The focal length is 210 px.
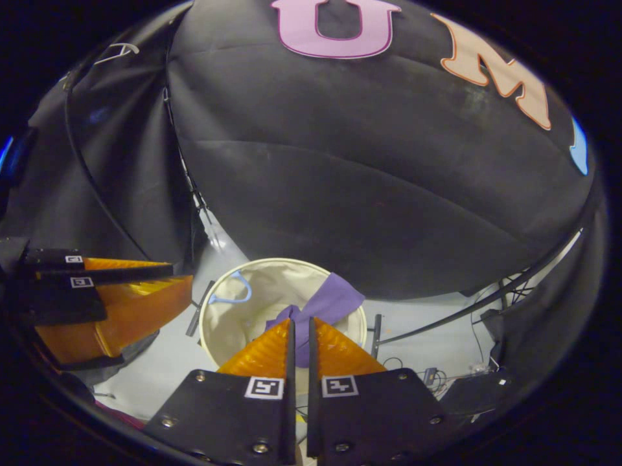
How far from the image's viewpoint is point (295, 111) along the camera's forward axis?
400 millimetres

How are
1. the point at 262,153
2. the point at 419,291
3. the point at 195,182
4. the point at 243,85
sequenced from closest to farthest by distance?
the point at 243,85
the point at 262,153
the point at 195,182
the point at 419,291

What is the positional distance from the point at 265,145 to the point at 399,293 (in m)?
0.82

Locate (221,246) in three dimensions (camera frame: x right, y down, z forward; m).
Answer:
(-0.502, 0.084, 1.096)

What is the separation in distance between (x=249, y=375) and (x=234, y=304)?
18.35 inches

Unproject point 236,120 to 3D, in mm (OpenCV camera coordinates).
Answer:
(-180, -321, 422)

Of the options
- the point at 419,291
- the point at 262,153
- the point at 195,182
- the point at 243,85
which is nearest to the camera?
the point at 243,85

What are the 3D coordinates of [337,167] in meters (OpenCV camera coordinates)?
(0.067, -0.181, 0.480)

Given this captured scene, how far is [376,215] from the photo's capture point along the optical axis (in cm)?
55.4

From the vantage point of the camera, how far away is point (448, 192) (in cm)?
42.7

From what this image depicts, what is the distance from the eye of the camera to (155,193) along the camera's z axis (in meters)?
0.53

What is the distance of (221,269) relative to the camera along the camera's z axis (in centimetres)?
100.7

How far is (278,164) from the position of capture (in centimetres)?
51.4

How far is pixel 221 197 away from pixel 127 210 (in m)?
0.34

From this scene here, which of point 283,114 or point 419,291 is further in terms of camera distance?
point 419,291

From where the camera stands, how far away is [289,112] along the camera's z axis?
0.40m

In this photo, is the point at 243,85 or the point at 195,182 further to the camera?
the point at 195,182

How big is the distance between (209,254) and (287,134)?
88.6 centimetres

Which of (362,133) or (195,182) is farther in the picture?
(195,182)

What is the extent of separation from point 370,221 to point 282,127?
37.0 cm

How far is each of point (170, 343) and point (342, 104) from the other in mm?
1175

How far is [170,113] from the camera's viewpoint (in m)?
0.43

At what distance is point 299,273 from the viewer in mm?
553
